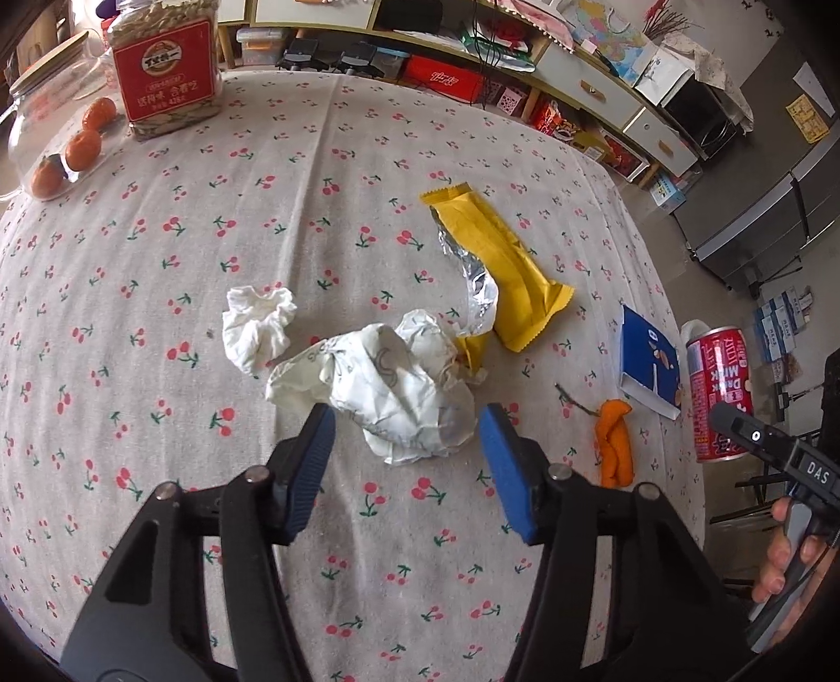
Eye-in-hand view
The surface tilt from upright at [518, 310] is 67°.
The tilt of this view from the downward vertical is 28°.
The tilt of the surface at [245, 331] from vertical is 63°.
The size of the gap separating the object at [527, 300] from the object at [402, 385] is 1.8 inches.
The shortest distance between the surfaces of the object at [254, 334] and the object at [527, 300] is 4.3 inches.
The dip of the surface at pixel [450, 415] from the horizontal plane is 29°.
